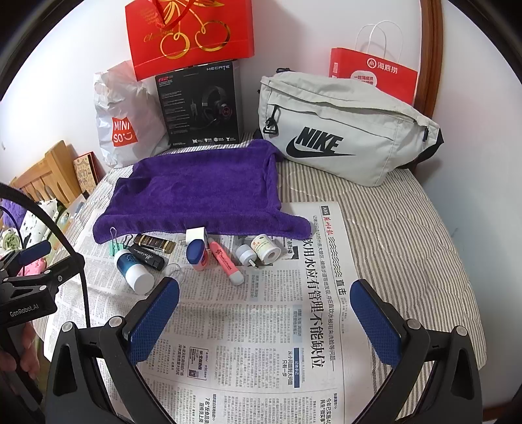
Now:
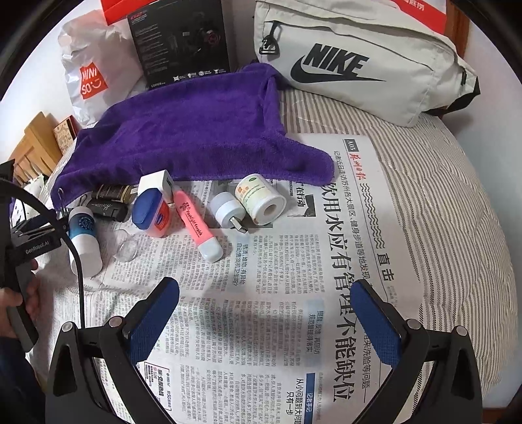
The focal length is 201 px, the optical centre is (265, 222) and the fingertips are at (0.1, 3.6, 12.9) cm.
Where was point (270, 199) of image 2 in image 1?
[271, 249]
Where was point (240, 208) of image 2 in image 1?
[254, 254]
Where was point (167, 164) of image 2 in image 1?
[205, 223]
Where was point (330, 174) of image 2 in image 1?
[308, 232]
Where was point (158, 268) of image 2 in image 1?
[201, 289]
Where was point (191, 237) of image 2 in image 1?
[223, 271]
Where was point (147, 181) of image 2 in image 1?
[192, 233]
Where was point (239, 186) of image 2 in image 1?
[253, 241]
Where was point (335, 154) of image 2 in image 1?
[313, 218]
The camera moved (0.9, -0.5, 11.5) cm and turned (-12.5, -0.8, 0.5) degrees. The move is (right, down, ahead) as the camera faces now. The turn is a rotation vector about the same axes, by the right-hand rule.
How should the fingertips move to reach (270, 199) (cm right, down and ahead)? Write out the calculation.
Same point in image 1: (271, 249)
Lens distortion: small
With the camera's turn undone = (271, 249) rotated by (12.5, 0.8, -0.5) degrees = (274, 205)
Shift in y = 205 - 199 = 6 px, too small to triangulate
Depth ≈ 14.3 cm
Right of the camera = (x - centre x) × depth / focal length = (270 - 265) × 14.3 / 201 = 0.4 cm
Down from the camera = (y - centre y) × depth / focal length = (199 - 222) × 14.3 / 201 = -1.6 cm
From the fingertips = (right, down, depth) - fingertips = (0.4, -1.6, 14.3) - (0.1, 3.6, 12.9) = (0.3, -5.2, 1.4) cm
Between the fingers? no
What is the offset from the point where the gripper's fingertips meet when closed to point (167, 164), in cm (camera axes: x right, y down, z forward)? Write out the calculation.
Same point in image 1: (205, 223)
Lens distortion: too large to triangulate
Depth ≈ 17.5 cm
Right of the camera ≈ -9.6 cm
Down from the camera ≈ -5.6 cm
From the fingertips = (right, down, depth) - fingertips = (-9.6, -5.6, 17.5) - (0.1, 3.6, 12.9) = (-9.7, -9.2, 4.6) cm
Between the fingers? no
